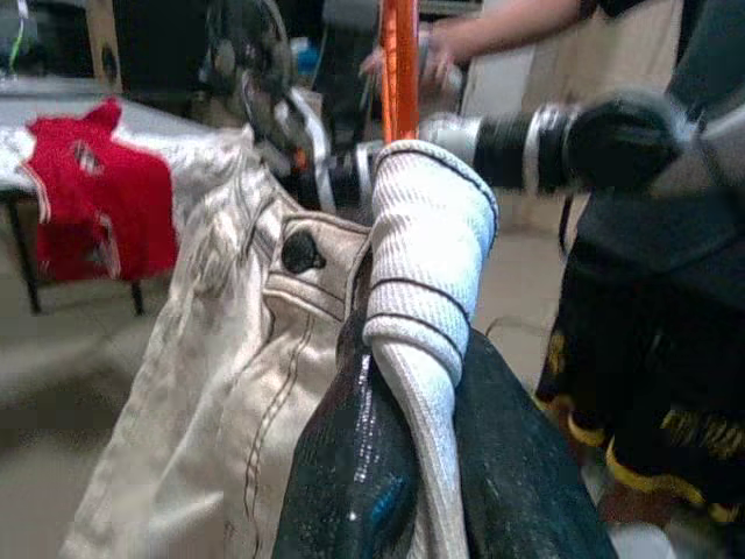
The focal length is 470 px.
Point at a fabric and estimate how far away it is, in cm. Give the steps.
Pixel: (105, 195)
Edge pixels: (40, 201), (170, 183)
Size in the image = sqrt((170 - 40)^2 + (201 - 183)^2) = 131 px
Physical size ≈ 20.2 cm
Distance from the camera = focal length * physical size / size in the image = 470 * 20.2 / 131 = 72.5 cm
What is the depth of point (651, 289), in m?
0.536
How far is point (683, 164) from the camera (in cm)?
31.2
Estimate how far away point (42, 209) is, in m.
0.688
